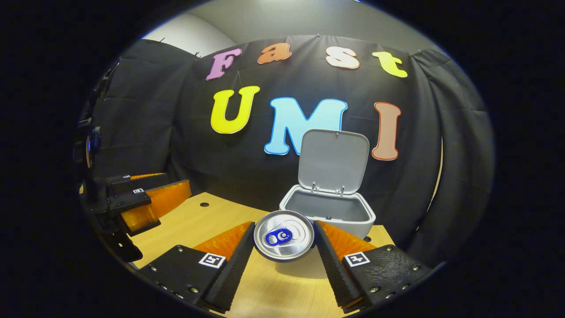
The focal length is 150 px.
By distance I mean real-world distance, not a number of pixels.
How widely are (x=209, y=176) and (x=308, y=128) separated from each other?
0.65 metres

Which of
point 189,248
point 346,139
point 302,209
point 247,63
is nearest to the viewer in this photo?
point 189,248

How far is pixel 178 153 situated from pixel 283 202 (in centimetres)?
91.5

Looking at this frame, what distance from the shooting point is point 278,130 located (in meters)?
0.60

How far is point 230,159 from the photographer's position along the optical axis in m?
0.70

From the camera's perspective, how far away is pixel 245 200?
736mm

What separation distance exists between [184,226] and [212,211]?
0.617 feet

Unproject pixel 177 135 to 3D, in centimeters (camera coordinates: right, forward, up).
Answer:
(-77.6, 77.7, 23.1)

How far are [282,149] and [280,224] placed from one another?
1.614ft

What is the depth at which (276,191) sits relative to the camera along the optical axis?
667mm

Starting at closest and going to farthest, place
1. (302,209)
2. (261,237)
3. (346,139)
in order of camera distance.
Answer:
(261,237), (346,139), (302,209)

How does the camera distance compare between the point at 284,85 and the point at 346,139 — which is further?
the point at 284,85

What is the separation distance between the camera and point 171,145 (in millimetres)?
782

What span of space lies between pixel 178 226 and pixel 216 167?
437 millimetres

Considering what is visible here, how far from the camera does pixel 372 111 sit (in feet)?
1.63

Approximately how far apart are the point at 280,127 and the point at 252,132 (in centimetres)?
14.8

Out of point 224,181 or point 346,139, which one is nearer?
point 346,139

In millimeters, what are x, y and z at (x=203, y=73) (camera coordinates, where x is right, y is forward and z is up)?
(-596, 693, 748)

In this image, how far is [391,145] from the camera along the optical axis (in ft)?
1.66

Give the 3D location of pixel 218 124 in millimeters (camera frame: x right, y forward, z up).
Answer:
(-360, 679, 240)

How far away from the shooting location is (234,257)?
0.07 meters

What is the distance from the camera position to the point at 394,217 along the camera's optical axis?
541mm
